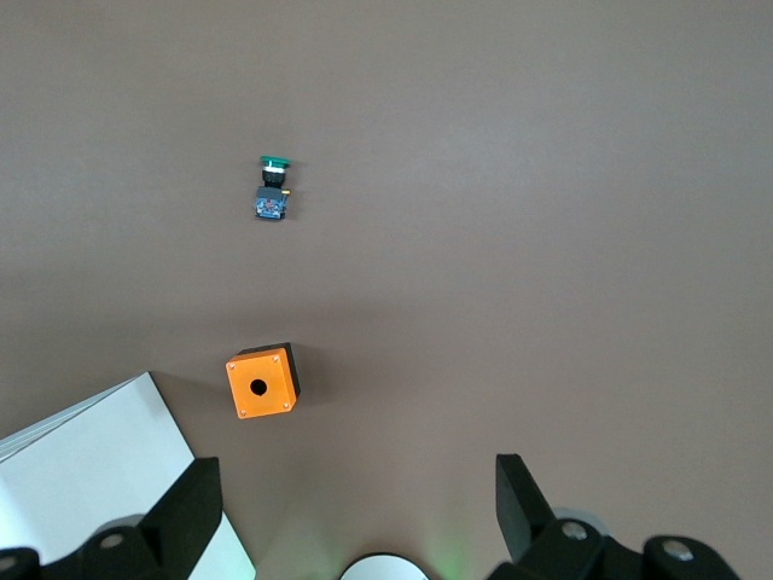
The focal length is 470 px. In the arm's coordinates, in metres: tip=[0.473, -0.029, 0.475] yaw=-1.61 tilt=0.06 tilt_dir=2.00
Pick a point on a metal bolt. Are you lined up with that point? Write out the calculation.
Metal bolt: pixel (674, 549)
Where the gripper would land: (396, 286)
Gap right in the image ≈ 0.072 m
Gap up in the image ≈ 0.017 m (measured parallel to the ground, though from here the point appears below the landing spot)
Image right, in the arm's axes = (cos(yaw), sin(yaw)) = (cos(-1.61), sin(-1.61)) = (-0.039, -0.999)
Image up, in the arm's axes = (-sin(yaw), cos(yaw)) = (0.999, -0.039)
Move = gap right * image right + gap up * image up = 0.072 * (-0.039, -0.999) + 0.017 * (0.999, -0.039) = (0.014, -0.073) m
Target = tip + move = (0.473, -0.029) + (0.014, -0.073) = (0.487, -0.102) m
Length of the move = sqrt(0.014^2 + (-0.073)^2) = 0.074 m
Lined up (within 0.02 m)? 0.074 >= 0.02, so no
